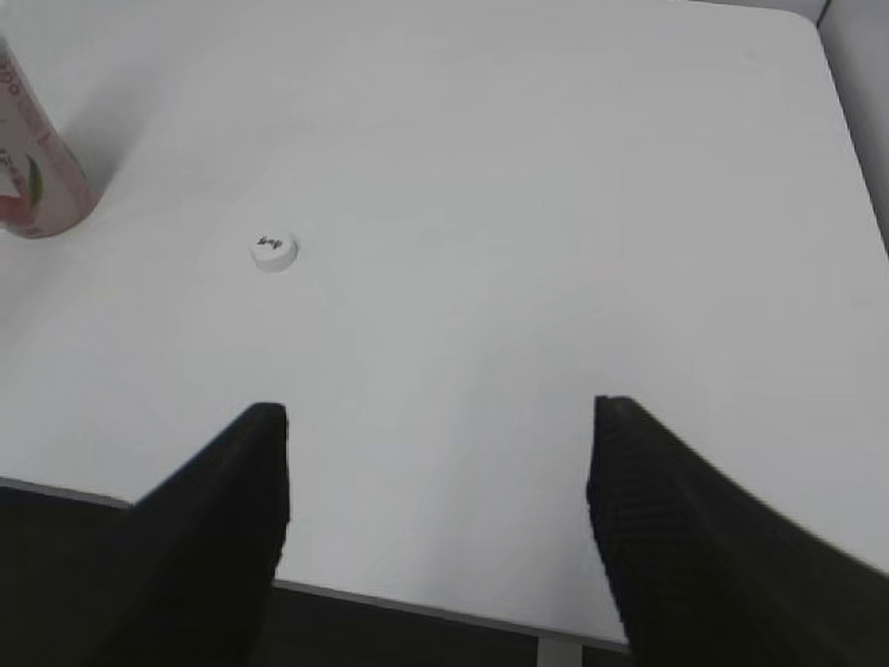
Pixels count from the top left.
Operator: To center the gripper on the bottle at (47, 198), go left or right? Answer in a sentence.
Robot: To center on the bottle at (47, 198), the arm must translate left.
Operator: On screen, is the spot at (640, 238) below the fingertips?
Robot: No.
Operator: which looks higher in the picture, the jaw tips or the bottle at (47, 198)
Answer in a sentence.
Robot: The bottle at (47, 198) is higher in the picture.
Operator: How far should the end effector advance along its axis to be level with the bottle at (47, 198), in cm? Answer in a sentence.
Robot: Looking down the gripper's axis, the fingertips are behind the bottle at (47, 198) by 33.9 centimeters.
